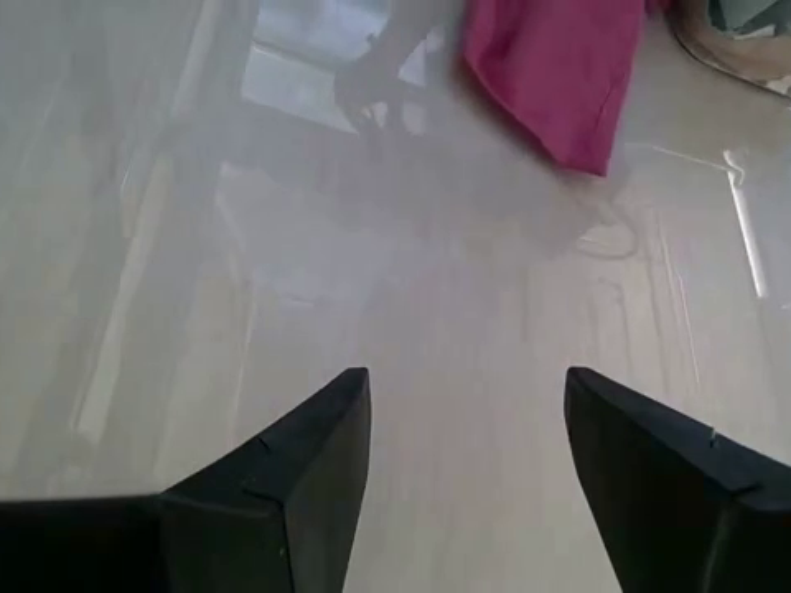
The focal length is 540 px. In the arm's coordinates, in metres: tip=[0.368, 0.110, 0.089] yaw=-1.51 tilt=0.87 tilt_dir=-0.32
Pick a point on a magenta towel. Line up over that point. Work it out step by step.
Magenta towel: at (556, 74)
Where the gripper would land: (341, 454)
Error right in the image ≈ 0.106 m
Error up in the image ≈ 0.213 m
Image right, in the arm's axes = (cos(yaw), sin(yaw)) = (cos(-1.51), sin(-1.51)) = (0.061, -0.998)
Image up, in the arm's axes = (-sin(yaw), cos(yaw)) = (0.998, 0.061)
Move = error right × image right + error up × image up = 0.106 × (0.061, -0.998) + 0.213 × (0.998, 0.061) = (0.219, -0.093) m
Goal = tip + move = (0.368, 0.110) + (0.219, -0.093) = (0.587, 0.017) m
Distance to move = √(0.219² + (-0.093)²) = 0.238 m
Lined up already (within 0.02 m)? 0.238 ≥ 0.02, so no
